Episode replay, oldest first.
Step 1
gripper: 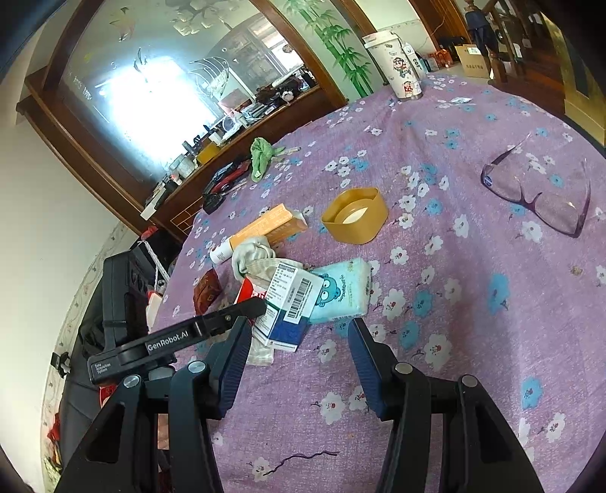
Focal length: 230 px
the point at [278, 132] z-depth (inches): 30.9
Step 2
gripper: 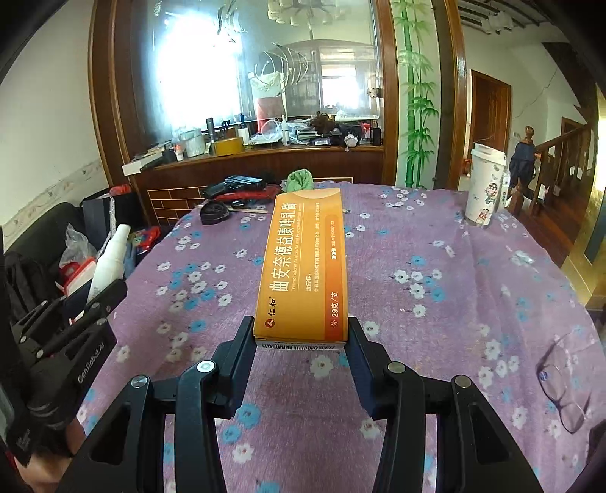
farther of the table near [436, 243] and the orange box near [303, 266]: table
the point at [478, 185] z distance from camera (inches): 14.7
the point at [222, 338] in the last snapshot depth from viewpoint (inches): 9.9
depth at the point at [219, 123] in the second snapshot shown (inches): 32.6
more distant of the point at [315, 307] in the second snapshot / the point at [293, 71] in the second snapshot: point at [293, 71] in the second snapshot
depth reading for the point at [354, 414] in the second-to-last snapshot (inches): 5.8
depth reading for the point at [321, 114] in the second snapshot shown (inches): 28.5
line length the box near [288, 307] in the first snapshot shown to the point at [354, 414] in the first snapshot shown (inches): 4.2
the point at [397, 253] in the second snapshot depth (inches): 14.0
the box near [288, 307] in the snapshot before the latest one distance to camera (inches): 7.8
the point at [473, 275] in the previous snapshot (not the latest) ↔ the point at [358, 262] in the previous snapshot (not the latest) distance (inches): 4.1
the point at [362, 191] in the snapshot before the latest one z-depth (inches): 10.5
